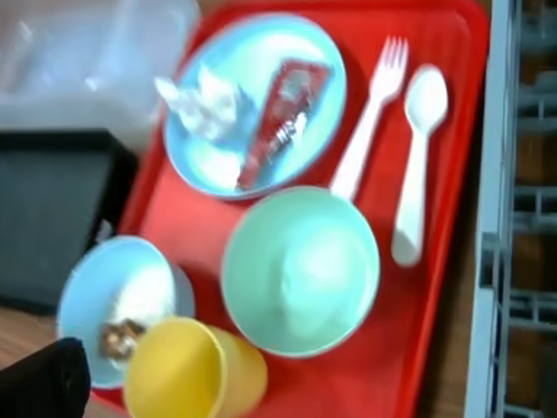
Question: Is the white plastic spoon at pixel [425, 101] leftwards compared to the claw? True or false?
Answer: False

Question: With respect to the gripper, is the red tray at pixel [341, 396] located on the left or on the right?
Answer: Right

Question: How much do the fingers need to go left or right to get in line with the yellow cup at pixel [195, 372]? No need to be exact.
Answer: 9 centimetres left

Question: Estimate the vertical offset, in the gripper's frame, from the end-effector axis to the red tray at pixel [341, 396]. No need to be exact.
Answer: 21 centimetres down

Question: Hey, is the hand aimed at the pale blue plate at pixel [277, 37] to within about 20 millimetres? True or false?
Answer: False

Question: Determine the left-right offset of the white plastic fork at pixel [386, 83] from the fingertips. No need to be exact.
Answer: 6 centimetres right

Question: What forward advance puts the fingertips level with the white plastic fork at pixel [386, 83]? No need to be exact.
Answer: Approx. 33 centimetres

